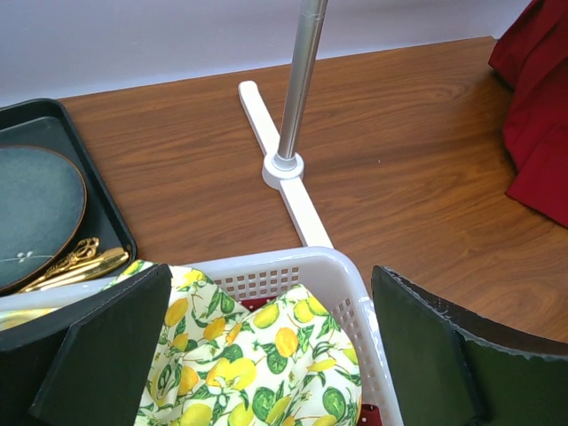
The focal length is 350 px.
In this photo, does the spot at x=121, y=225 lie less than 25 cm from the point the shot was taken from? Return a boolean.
false
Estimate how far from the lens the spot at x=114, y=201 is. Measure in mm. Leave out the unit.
456
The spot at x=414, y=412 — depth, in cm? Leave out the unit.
10.0
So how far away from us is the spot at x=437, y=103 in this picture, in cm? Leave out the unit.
63.1
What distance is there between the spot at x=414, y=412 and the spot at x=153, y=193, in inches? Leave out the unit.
17.2
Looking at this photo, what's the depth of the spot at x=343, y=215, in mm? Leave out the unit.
476
